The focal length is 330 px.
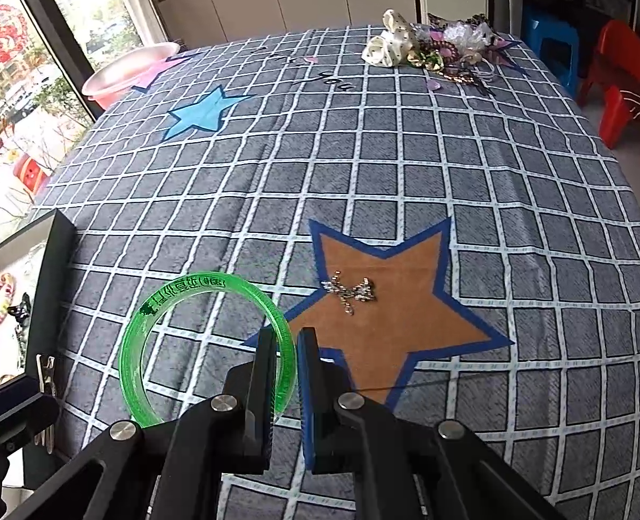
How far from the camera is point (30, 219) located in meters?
0.326

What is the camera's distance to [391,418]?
7.4cm

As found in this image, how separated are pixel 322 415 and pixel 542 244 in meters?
0.217

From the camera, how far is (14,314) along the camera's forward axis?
212 millimetres

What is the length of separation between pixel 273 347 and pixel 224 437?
0.132ft

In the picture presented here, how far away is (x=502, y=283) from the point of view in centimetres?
19.6

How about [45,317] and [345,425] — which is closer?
[345,425]

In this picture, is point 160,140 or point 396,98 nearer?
point 396,98

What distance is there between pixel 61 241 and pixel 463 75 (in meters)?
0.508

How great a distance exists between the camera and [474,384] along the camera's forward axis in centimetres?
16.6

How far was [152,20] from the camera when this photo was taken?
3.351 ft

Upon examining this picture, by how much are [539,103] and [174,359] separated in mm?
469

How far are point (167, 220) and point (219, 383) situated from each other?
0.529 ft

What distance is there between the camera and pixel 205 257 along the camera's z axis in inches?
9.46

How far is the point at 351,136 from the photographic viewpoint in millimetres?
295

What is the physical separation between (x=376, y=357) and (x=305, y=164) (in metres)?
0.177

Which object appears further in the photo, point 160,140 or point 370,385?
point 160,140

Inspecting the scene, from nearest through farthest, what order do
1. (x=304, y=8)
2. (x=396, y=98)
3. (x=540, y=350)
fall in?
(x=540, y=350) < (x=396, y=98) < (x=304, y=8)

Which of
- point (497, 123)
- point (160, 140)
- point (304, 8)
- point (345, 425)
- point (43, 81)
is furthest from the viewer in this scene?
point (304, 8)

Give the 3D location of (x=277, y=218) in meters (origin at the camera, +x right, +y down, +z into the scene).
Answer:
(-0.033, -0.033, 0.253)

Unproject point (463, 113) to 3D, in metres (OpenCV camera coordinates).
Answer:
(0.154, -0.150, 0.294)

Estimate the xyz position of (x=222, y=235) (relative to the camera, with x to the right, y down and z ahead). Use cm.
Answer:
(-7.6, -1.9, 24.9)

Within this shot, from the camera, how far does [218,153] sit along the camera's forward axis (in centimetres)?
31.4
